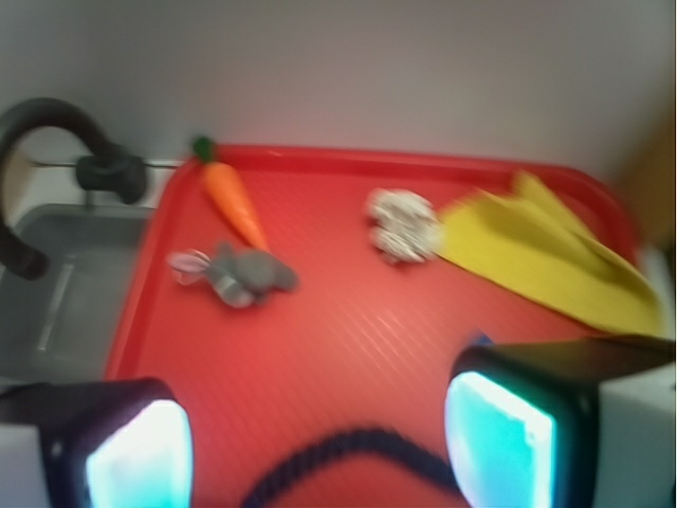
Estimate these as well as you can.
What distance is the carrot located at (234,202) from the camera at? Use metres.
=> 0.296m
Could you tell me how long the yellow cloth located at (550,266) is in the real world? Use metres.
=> 0.180m
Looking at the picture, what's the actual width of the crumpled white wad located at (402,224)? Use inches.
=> 2.1in
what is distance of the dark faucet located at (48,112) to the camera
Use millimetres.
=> 223mm
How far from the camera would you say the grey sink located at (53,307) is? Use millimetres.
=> 289mm
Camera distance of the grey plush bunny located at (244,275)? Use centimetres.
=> 24.6cm
